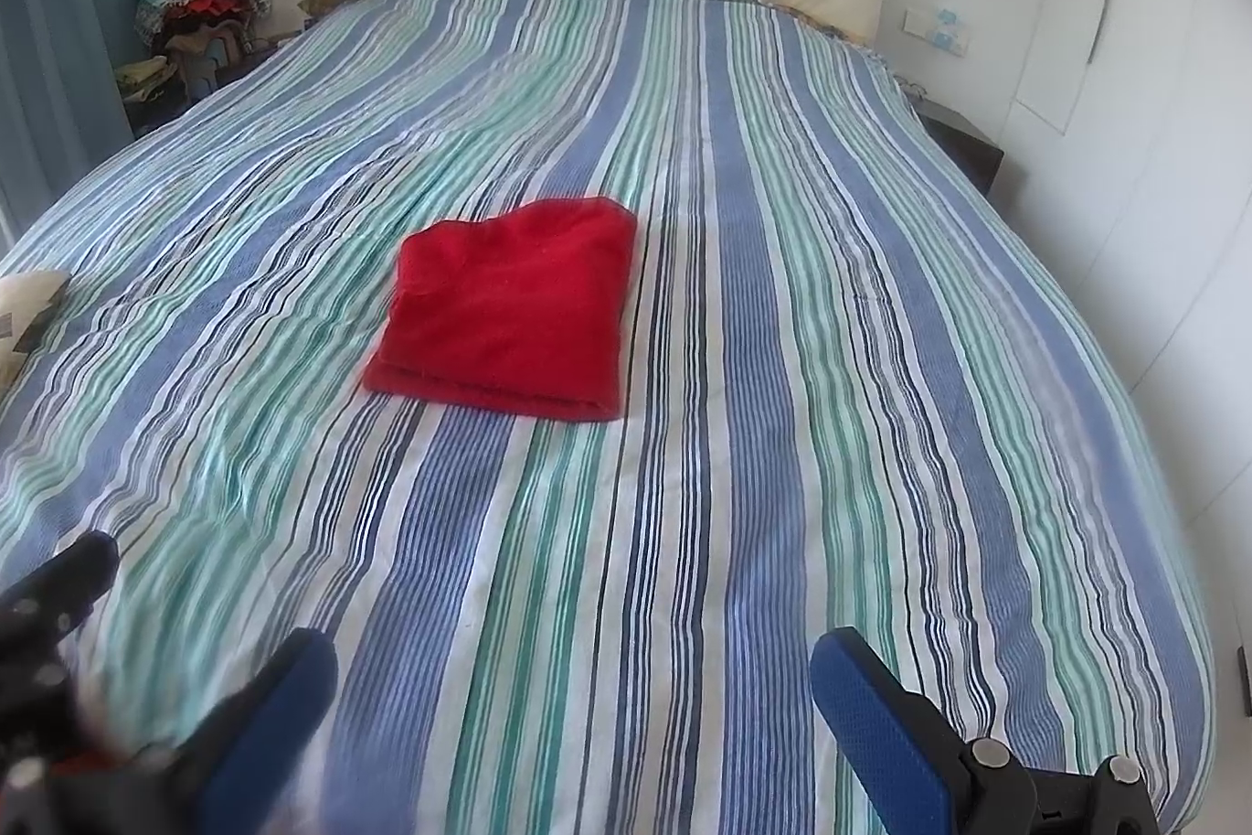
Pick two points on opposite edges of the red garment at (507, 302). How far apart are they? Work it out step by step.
Actual size ≈ 17.7 cm
Edge pixels: (395, 293), (621, 312)
Size in the image = sqrt((621 - 395)^2 + (312 - 293)^2) = 227 px
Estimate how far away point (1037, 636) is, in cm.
29.0
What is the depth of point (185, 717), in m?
0.24
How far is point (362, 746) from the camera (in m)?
0.25
